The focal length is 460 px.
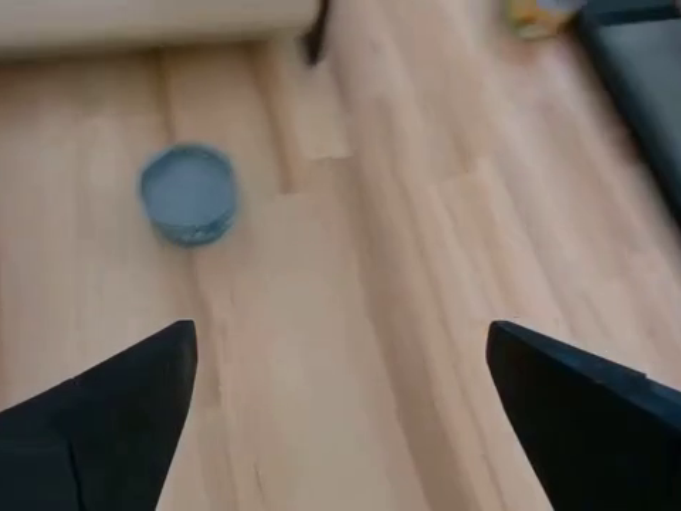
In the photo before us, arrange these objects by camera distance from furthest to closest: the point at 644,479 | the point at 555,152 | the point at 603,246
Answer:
the point at 555,152
the point at 603,246
the point at 644,479

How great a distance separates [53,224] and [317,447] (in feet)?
0.760

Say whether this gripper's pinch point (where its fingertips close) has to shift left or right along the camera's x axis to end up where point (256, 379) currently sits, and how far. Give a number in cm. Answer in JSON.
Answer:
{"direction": "left", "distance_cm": 5.7}

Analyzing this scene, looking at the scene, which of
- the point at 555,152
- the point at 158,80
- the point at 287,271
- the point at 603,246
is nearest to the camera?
the point at 287,271

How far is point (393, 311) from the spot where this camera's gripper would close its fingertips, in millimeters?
225

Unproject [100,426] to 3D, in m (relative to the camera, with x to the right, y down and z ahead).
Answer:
(-0.034, 0.024, 0.062)

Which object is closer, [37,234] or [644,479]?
[644,479]

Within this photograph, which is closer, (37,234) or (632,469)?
(632,469)

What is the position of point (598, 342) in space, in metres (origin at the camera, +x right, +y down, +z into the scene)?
(0.189, 0.065, 0.355)

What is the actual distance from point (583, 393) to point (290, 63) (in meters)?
0.375

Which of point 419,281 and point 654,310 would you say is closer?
point 419,281

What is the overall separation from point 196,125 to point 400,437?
27.1 cm

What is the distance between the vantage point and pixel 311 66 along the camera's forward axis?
1.302 ft

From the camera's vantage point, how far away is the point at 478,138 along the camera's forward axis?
404mm

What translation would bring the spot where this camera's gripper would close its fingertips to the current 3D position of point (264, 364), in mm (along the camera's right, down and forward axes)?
(-52, 52, 190)

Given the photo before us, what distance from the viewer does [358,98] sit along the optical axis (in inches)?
15.51

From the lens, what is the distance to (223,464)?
0.896 ft

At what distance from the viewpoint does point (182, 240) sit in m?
0.313

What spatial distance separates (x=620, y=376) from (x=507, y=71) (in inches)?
16.56

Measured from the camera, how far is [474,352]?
0.333 m

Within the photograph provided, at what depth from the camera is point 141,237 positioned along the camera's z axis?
31.3 centimetres

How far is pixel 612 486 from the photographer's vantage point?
0.244ft

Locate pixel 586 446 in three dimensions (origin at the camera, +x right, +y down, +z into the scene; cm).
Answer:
(4.0, 3.2, 7.9)

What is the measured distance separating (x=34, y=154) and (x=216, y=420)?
0.232 metres

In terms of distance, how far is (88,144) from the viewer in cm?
33.0

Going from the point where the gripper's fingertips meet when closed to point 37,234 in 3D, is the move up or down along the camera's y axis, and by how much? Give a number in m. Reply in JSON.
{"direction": "up", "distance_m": 0.034}

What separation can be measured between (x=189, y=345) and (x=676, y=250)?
433 millimetres
